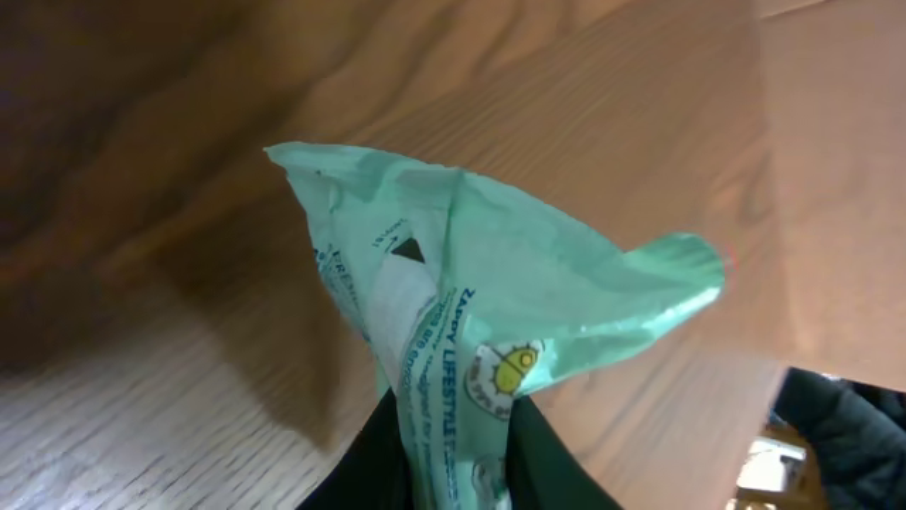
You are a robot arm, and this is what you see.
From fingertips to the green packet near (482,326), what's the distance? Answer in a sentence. The Euclidean distance from the gripper fingertips to the green packet near (482,326) is 31 mm.
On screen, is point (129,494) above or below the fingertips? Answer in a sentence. In the picture, point (129,494) is below the fingertips.
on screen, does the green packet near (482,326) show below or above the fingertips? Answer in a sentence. The green packet near (482,326) appears above the fingertips in the shot.
